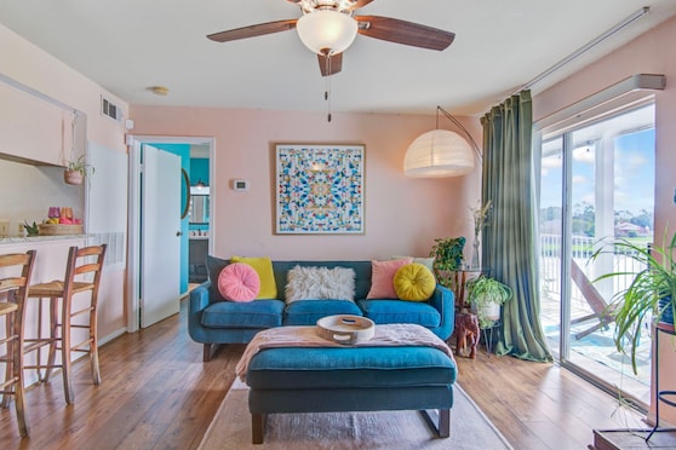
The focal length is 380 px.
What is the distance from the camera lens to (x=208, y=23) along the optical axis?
231 centimetres

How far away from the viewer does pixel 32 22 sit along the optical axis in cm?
232

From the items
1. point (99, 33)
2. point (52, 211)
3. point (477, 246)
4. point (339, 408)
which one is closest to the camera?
point (339, 408)

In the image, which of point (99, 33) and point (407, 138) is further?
point (407, 138)

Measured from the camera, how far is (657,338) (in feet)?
6.81

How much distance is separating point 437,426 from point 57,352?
9.75ft

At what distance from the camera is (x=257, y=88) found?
3498 mm

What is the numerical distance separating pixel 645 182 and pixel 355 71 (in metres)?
2.21

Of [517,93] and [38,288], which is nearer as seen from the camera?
[38,288]

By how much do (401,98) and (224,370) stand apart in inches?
116

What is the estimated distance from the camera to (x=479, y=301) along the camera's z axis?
3.42m

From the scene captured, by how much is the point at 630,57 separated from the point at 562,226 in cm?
134

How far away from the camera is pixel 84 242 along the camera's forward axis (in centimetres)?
323

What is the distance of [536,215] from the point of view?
3.25 m

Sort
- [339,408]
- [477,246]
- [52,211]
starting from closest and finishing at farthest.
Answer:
1. [339,408]
2. [52,211]
3. [477,246]

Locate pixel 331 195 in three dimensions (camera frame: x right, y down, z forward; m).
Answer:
(-0.07, -0.33, 4.19)

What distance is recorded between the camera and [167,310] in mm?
4552

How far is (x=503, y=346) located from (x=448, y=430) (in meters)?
1.61

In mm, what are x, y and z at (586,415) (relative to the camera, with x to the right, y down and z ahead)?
(1531, 1171, 2365)

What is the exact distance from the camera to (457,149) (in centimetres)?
349

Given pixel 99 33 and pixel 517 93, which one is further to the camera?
pixel 517 93

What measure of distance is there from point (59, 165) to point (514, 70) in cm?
375

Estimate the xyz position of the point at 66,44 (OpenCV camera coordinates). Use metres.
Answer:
(-1.90, -1.26, 2.61)
